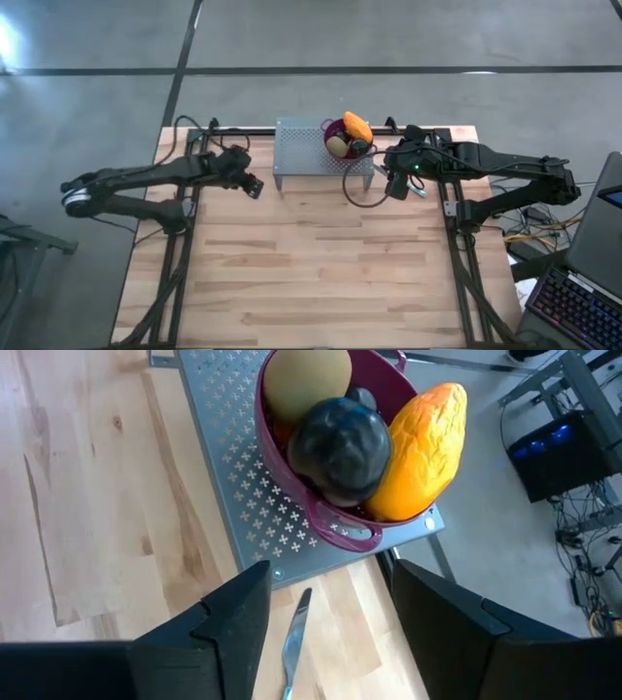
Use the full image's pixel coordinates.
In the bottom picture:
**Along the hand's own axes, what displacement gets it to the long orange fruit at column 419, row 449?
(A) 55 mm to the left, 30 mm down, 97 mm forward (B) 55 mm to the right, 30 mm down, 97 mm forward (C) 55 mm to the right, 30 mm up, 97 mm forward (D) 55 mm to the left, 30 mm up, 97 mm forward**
C

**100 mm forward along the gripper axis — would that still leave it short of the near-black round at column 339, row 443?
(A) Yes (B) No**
B

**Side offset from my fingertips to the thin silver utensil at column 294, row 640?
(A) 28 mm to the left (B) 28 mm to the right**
A

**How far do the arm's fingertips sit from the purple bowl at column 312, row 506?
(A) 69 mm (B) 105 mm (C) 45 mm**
A

